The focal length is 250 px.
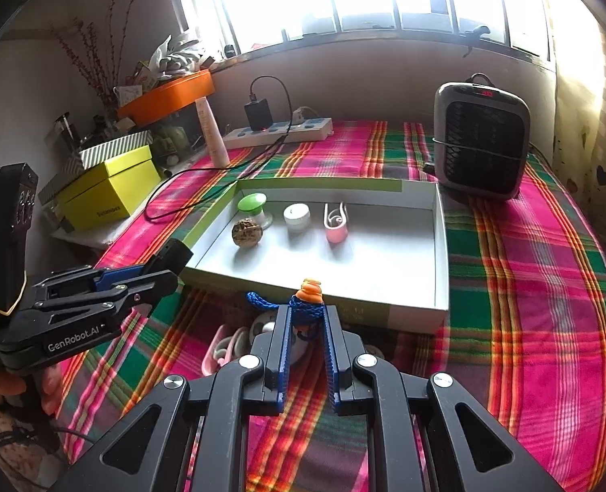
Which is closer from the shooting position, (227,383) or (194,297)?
(227,383)

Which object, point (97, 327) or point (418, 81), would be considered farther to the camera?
point (418, 81)

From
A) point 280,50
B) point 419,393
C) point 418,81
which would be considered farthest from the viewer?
point 280,50

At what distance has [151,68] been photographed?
1.315 feet

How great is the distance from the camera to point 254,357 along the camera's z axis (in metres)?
0.078

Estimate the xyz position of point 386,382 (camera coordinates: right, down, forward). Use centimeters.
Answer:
(2.5, 4.1, 6.4)

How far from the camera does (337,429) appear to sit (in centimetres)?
12.3

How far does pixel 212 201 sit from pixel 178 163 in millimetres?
320

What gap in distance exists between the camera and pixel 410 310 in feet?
0.457

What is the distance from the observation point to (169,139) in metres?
0.536

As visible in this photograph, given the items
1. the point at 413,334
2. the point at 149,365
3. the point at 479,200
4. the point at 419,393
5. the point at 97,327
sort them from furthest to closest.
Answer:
the point at 479,200
the point at 149,365
the point at 413,334
the point at 97,327
the point at 419,393

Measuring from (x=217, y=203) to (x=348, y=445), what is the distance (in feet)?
0.884

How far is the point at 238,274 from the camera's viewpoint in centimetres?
23.5

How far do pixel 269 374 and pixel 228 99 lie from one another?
0.724 meters

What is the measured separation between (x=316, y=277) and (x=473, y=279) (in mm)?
139

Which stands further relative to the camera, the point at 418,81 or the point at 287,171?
the point at 418,81

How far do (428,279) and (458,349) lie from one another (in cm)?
6.5

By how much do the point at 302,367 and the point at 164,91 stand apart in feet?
2.005

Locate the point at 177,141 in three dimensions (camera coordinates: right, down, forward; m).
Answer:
(-0.321, -0.269, 0.537)

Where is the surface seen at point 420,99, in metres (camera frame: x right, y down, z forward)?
(0.266, -0.337, 0.448)

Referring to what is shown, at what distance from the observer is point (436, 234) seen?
205mm

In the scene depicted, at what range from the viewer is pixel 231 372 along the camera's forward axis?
6.9cm

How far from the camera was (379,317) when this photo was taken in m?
0.156
